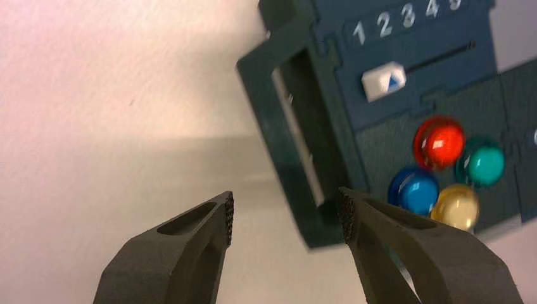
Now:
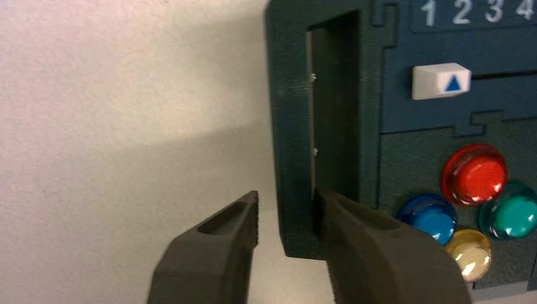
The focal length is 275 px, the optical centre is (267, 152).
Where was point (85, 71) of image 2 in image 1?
[142, 167]
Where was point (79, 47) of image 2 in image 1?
[142, 150]
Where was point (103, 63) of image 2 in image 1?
[158, 162]
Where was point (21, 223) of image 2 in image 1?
[56, 283]
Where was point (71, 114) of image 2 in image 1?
[123, 198]
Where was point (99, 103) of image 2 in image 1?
[148, 192]
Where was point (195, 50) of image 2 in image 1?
[230, 160]
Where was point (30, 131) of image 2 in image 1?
[86, 208]
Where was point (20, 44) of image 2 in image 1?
[97, 143]
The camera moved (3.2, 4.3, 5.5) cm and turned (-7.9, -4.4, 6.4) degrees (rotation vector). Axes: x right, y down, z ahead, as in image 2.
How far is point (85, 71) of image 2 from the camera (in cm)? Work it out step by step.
In image 1: (142, 167)
Lens distortion: small
With the camera's turn undone = (142, 167) rotated by (7.9, 4.4, -6.4) degrees = (167, 141)
Disparity in x = 167 - 85 = 82 px
Pixels from centre = 167 - 267 = -100 px
Depth = (focal length * move right - pixels from centre * move ahead) / disparity = (275 * 3.2 - (-100) * 5.5) / 82 = (880 - (-550)) / 82 = 1430 / 82 = 17.4 cm
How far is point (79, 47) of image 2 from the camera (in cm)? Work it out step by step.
In image 1: (142, 150)
Lens distortion: small
With the camera's turn undone = (142, 150) rotated by (7.9, 4.4, -6.4) degrees = (164, 125)
Disparity in x = 164 - 79 = 85 px
Pixels from centre = 164 - 267 = -103 px
Depth = (focal length * move right - pixels from centre * move ahead) / disparity = (275 * 3.2 - (-103) * 5.5) / 85 = (880 - (-566.5)) / 85 = 1446.5 / 85 = 17.0 cm
